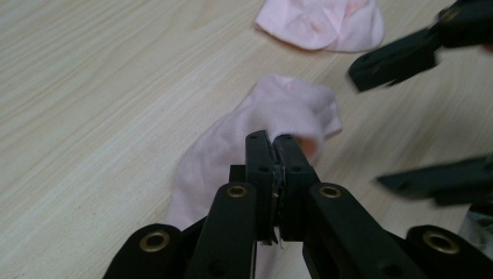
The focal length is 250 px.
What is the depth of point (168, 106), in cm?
18.0
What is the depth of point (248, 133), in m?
0.14
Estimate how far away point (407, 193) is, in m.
0.10
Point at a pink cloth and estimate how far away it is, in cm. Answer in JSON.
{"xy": [337, 26], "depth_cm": 21.2}
